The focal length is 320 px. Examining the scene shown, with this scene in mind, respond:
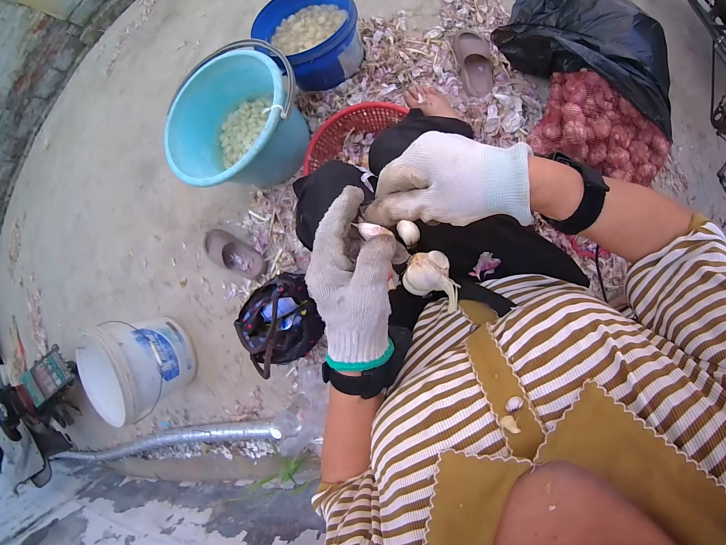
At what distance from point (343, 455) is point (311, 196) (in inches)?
12.69

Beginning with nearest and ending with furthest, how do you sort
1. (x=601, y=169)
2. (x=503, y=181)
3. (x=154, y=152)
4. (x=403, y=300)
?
1. (x=503, y=181)
2. (x=403, y=300)
3. (x=601, y=169)
4. (x=154, y=152)

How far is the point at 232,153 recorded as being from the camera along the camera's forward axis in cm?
77.9

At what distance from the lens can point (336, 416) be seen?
0.290 meters

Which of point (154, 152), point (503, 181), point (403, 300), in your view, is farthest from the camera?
point (154, 152)

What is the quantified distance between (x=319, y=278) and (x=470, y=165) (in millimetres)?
141

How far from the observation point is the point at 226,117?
0.740 m

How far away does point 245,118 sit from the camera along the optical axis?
749 millimetres

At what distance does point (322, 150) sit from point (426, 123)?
0.375 m

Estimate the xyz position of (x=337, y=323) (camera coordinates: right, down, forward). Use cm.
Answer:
(-2.2, 4.3, 26.1)

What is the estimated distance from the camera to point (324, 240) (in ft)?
0.795

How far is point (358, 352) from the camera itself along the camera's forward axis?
26.9 cm

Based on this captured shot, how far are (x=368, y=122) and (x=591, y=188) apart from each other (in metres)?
0.650

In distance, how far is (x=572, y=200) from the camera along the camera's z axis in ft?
0.610

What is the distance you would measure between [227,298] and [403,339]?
29.09 inches

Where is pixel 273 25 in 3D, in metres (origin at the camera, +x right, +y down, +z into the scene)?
(-0.246, -0.656, 0.619)

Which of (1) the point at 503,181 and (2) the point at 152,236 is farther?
(2) the point at 152,236

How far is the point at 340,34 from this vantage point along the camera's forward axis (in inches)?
21.35

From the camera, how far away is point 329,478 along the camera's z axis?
29.4cm

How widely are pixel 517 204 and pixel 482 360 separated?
0.383ft

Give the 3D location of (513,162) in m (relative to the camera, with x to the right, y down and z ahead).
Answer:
(0.100, -0.074, 0.184)

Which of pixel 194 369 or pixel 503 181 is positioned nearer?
pixel 503 181

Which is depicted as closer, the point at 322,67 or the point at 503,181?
the point at 503,181
